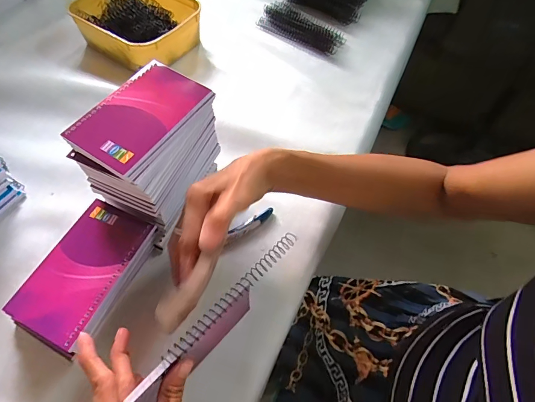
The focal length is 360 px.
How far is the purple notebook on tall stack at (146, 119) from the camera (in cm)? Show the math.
Endpoints: (89, 158), (180, 73)
Physical span ≈ 12.4 cm
Span in pixels = √((180 - 89)² + (158 - 73)²) = 125 px
Depth = focal length × physical span / span in pixels = 360 × 12.4 / 125 = 35.7 cm
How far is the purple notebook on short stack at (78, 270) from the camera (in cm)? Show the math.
Endpoints: (138, 218), (37, 339)
Physical span ≈ 15.5 cm
Span in pixels = √((138 - 37)² + (339 - 218)²) = 158 px
Depth = focal length × physical span / span in pixels = 360 × 15.5 / 158 = 35.3 cm
